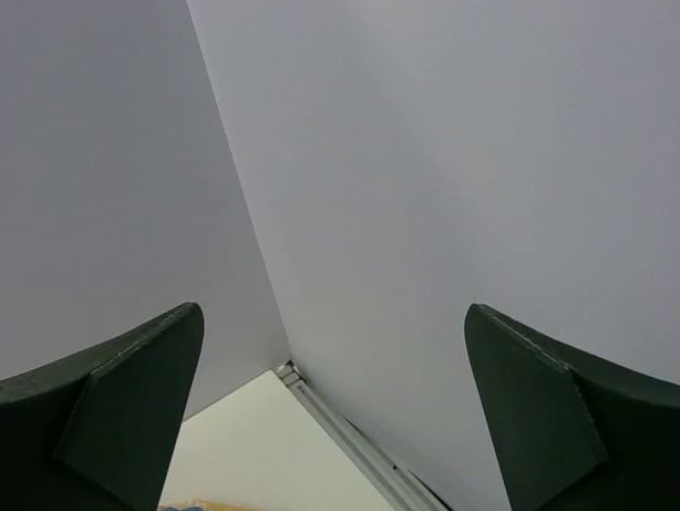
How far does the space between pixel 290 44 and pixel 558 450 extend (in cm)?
48.7

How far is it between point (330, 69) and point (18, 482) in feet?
1.450

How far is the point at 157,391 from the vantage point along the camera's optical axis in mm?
113

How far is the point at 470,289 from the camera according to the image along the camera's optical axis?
41.9 centimetres

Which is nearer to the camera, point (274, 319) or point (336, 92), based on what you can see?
point (336, 92)

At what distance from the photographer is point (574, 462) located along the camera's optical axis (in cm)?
8.0

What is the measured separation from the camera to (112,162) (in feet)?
2.080

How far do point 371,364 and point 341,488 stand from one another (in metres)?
0.218

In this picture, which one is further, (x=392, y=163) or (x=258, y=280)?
(x=258, y=280)

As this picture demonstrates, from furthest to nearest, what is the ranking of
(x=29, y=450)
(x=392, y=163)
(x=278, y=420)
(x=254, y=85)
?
(x=278, y=420) → (x=254, y=85) → (x=392, y=163) → (x=29, y=450)

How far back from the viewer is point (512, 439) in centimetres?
10.8

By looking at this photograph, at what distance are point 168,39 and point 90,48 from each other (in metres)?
0.106

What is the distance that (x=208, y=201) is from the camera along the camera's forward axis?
0.741 metres

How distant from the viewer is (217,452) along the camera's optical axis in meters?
0.796

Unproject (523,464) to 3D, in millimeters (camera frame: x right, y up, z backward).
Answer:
(43, -49, -102)

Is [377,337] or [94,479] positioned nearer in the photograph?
[94,479]

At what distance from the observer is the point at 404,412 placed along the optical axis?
64.5 centimetres

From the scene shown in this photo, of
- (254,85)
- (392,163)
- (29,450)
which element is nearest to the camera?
(29,450)

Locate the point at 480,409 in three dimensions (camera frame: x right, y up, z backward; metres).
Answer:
(0.155, -0.171, -0.486)

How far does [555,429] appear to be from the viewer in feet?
0.284

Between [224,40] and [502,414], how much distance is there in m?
0.623

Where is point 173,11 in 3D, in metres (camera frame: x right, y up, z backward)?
(-0.238, 0.348, -0.609)

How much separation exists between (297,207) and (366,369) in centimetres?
27.5
